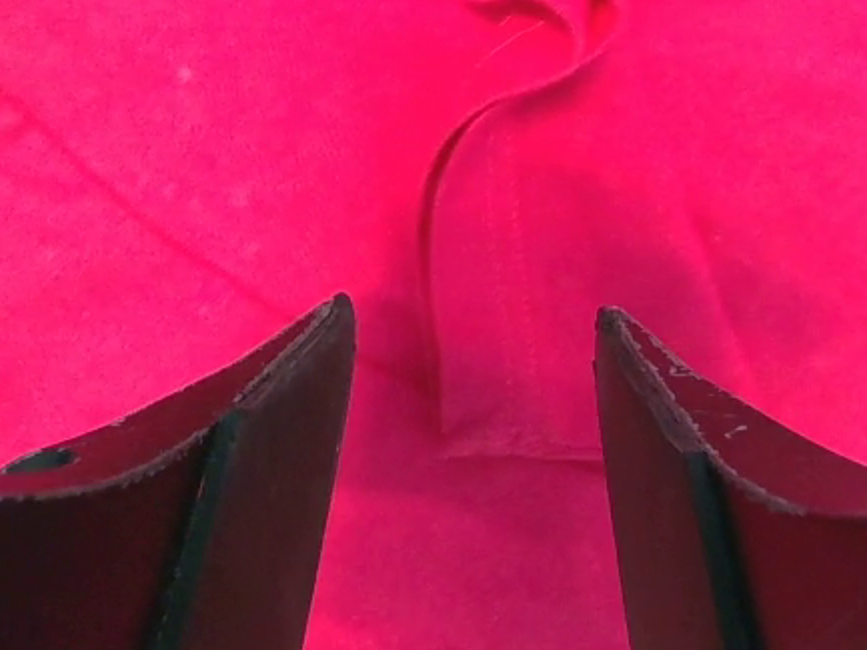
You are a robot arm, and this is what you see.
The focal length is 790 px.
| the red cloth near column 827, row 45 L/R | Right. |
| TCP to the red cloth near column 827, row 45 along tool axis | 69mm. |
